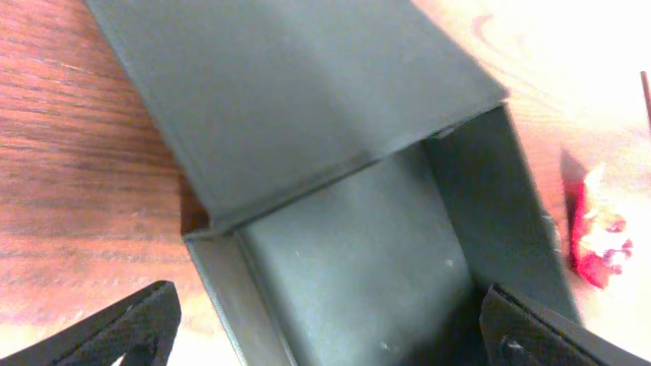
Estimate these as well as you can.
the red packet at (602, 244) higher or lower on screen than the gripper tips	Higher.
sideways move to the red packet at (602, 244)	0.323 meters right.
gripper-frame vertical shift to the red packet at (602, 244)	0.162 meters down.
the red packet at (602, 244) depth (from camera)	0.384 meters.
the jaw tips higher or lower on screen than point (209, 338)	Higher.
